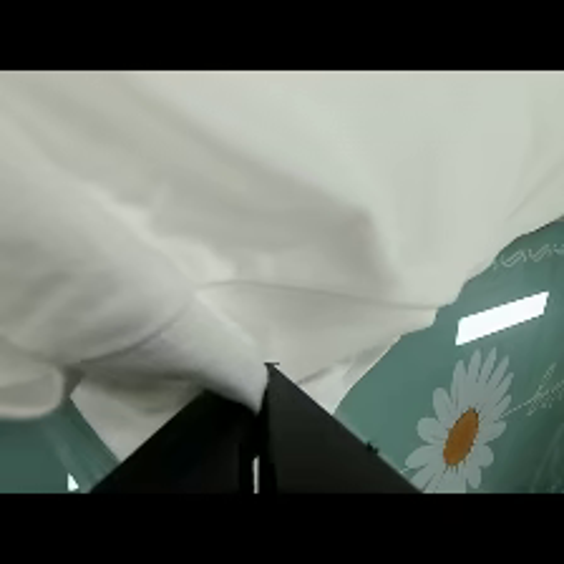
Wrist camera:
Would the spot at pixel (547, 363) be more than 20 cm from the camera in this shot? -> yep
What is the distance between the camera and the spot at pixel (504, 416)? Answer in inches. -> 16.5 in
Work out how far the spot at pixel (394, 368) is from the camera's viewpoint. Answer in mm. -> 306 mm
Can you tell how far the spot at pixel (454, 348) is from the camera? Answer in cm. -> 34.3 cm
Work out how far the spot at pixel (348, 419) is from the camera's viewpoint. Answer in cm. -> 29.2 cm
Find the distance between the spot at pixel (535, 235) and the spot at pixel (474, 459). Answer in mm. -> 153 mm
